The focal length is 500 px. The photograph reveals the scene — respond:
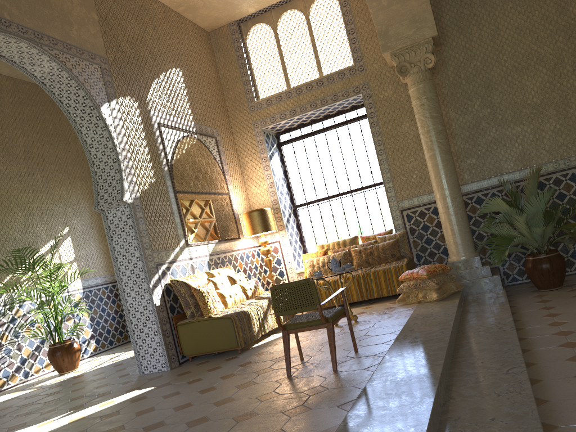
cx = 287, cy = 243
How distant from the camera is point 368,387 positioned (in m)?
5.26

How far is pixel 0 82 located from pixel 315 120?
27.7 ft

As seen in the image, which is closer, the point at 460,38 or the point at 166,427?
the point at 166,427

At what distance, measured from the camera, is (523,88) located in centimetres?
1104

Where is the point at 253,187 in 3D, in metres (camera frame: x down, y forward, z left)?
(-1.54, 13.60, 0.94)

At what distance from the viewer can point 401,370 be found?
18.3 feet

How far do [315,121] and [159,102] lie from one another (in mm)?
4732

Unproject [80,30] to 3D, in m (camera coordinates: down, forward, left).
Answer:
(-3.80, 8.86, 3.69)

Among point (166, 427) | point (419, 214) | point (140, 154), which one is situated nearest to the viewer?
point (166, 427)

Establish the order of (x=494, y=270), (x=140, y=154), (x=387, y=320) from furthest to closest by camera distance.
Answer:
(x=494, y=270), (x=140, y=154), (x=387, y=320)

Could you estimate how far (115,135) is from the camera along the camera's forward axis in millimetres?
9082

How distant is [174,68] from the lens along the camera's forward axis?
37.9 feet

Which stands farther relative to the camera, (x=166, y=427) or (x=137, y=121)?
(x=137, y=121)

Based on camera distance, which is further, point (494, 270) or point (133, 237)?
point (494, 270)

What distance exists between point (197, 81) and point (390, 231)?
6098mm

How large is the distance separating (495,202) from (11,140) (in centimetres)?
1208

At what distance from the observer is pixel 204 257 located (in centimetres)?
1091

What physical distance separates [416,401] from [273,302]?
2.53 metres

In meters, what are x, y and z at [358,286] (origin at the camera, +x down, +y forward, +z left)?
(0.97, 11.32, -1.59)

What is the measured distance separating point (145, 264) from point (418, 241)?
21.5ft

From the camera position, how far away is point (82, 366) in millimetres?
12390

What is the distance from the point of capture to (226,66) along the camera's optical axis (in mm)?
13628

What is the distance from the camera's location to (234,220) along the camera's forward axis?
12624mm
